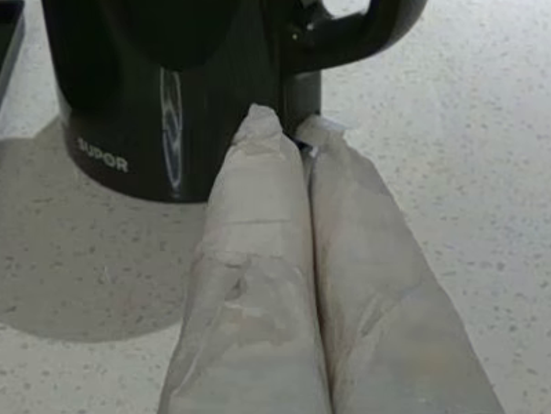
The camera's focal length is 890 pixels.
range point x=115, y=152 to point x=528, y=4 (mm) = 292
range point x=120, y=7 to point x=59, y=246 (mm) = 114
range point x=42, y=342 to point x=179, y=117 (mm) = 115
